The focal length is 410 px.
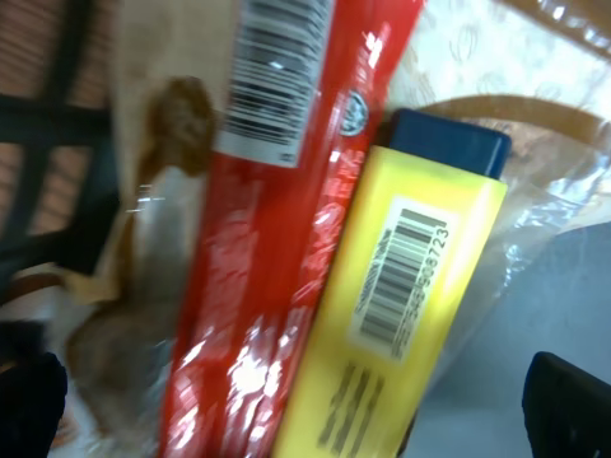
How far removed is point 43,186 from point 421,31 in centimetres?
9.2

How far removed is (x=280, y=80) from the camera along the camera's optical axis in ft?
0.24

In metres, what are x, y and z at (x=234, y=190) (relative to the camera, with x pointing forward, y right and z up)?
(0.077, -0.013, 0.007)

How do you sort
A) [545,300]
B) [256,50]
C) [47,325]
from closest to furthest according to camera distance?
[256,50] → [47,325] → [545,300]

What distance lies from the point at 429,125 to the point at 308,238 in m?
0.03

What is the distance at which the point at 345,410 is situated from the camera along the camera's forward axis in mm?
87

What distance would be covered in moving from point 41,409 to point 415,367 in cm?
7.6

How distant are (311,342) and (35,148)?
0.244 feet

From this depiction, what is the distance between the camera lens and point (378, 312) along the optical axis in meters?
0.08

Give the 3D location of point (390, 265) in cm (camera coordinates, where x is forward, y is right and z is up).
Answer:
(8.1, 1.6, -0.7)

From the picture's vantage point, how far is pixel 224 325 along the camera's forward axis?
0.08m

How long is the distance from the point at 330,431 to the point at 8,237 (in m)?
0.09

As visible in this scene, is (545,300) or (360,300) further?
(545,300)

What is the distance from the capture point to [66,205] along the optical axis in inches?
4.09

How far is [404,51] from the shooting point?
0.08 metres

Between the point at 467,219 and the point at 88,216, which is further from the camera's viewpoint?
the point at 88,216

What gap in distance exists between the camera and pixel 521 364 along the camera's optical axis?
5.33 inches

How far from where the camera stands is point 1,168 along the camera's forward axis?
8.5 cm

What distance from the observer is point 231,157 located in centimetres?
7.6

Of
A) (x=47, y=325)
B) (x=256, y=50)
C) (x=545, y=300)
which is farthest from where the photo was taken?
(x=545, y=300)

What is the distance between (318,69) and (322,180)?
0.02 meters

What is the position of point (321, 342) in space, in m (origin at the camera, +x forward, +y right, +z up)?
(0.087, 0.003, -0.024)

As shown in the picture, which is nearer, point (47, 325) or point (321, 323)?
point (321, 323)
